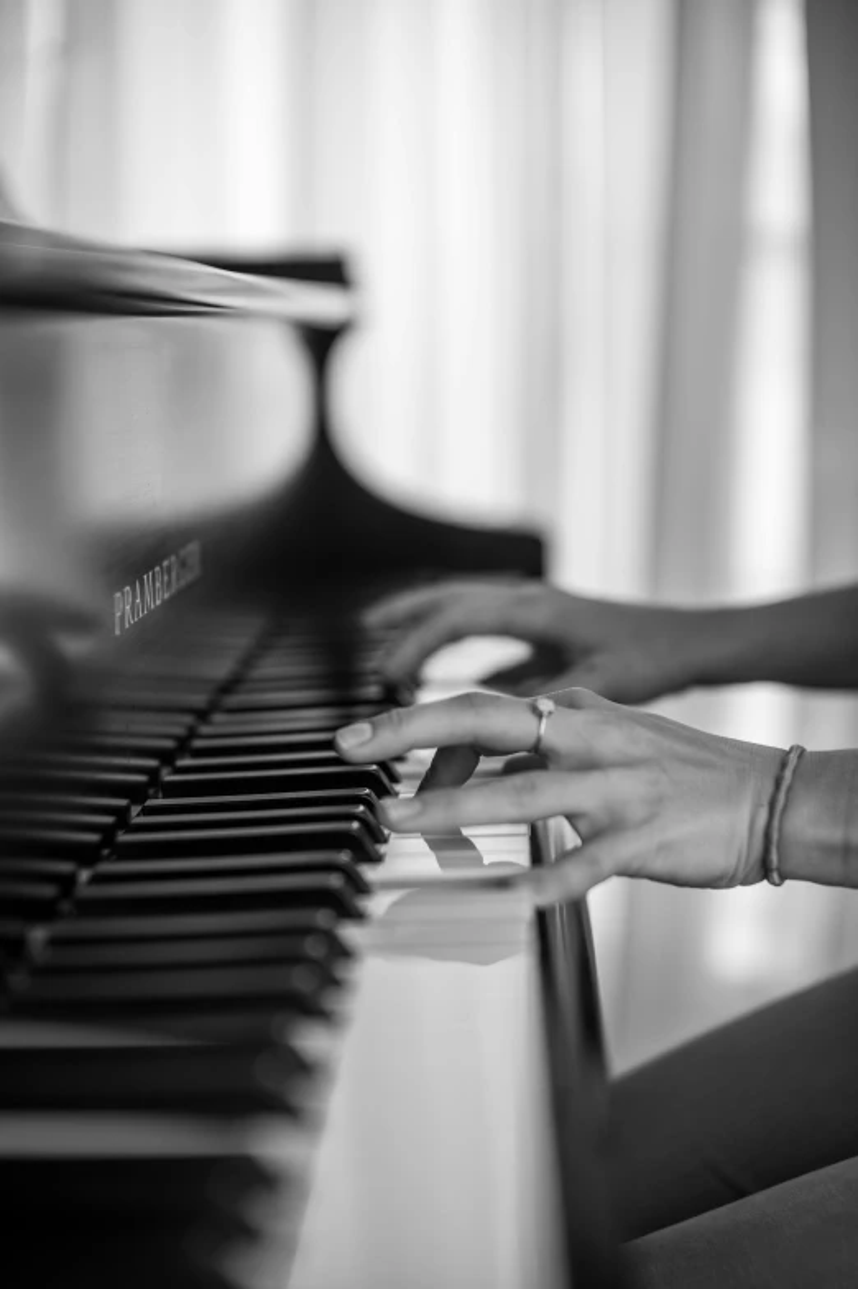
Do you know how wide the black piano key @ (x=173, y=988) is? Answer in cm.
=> 1.1 centimetres
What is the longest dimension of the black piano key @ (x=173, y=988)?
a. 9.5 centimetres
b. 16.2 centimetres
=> a.
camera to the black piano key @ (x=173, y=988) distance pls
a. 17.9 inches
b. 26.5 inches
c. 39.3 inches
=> b.
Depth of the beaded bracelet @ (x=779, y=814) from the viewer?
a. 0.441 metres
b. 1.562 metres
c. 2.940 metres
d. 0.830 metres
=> d.
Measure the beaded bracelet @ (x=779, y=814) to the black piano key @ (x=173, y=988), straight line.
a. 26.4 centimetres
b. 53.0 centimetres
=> a.
